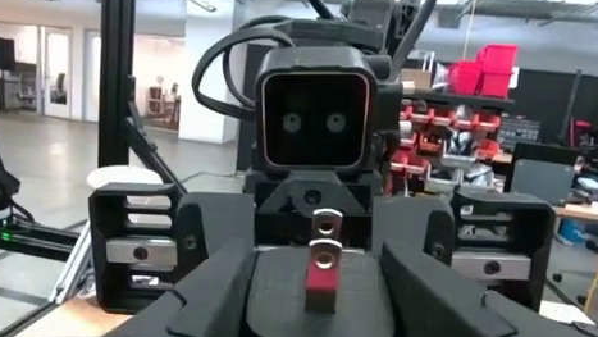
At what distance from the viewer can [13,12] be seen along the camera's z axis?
15.884ft

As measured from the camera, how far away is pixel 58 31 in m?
4.942

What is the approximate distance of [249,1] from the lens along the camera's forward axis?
5.214 meters

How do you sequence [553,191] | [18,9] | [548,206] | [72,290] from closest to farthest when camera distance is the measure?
[548,206]
[72,290]
[553,191]
[18,9]

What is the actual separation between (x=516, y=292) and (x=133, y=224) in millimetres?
161

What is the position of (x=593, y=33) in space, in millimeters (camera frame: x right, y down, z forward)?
(3226, -1473, 4802)

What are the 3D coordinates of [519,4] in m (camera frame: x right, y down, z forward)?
(2.464, -1.839, 4.872)

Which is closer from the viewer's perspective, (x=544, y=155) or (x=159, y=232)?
(x=159, y=232)

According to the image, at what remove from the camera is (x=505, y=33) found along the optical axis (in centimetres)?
495.1

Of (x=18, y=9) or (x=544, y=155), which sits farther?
(x=18, y=9)

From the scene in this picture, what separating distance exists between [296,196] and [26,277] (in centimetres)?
256.0

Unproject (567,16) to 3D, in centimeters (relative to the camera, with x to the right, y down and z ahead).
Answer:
(296.4, -168.2, 482.3)

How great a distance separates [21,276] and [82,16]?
12.776 ft

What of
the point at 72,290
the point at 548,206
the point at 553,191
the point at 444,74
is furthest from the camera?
the point at 444,74

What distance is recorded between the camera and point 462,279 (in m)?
0.080

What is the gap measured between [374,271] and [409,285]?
1.2cm

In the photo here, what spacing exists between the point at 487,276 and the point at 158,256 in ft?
0.439

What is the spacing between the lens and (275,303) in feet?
0.277

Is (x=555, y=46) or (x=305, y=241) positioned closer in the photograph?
(x=305, y=241)

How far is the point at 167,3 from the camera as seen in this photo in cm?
502.3

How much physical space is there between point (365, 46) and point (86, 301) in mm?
489

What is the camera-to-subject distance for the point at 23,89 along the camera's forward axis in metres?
4.992

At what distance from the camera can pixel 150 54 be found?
16.903ft
